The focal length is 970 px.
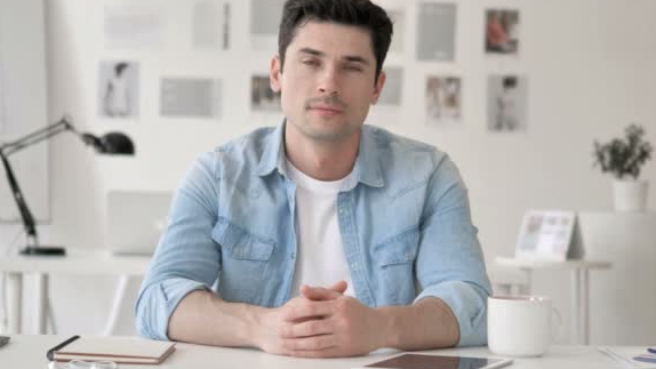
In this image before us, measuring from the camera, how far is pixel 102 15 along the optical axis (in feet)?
15.6

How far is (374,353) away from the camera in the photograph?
146cm

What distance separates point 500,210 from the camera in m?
4.79

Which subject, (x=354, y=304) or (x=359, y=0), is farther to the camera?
(x=359, y=0)

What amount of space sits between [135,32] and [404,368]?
3.83 meters

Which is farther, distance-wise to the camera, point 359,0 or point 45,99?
point 45,99

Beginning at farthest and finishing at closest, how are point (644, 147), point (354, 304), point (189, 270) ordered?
point (644, 147), point (189, 270), point (354, 304)

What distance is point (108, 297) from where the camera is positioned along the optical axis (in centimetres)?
477

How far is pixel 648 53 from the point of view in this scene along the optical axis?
4804mm

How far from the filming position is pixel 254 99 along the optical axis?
189 inches

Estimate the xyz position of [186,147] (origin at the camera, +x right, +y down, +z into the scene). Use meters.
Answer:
(-0.69, -0.18, 4.77)

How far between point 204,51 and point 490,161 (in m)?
1.51

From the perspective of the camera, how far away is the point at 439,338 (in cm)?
154

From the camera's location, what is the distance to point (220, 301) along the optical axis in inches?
63.0

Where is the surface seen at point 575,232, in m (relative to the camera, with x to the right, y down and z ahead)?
(0.98, 0.19, 3.86)

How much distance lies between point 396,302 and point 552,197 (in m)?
3.10

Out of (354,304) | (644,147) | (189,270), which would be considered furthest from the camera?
(644,147)

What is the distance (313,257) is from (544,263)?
2.11 m

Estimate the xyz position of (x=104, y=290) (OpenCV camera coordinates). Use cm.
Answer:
(-109, 52, 477)

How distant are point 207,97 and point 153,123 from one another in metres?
0.29

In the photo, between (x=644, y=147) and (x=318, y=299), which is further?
(x=644, y=147)

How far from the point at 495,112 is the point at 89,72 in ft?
6.56

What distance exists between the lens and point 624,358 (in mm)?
1379
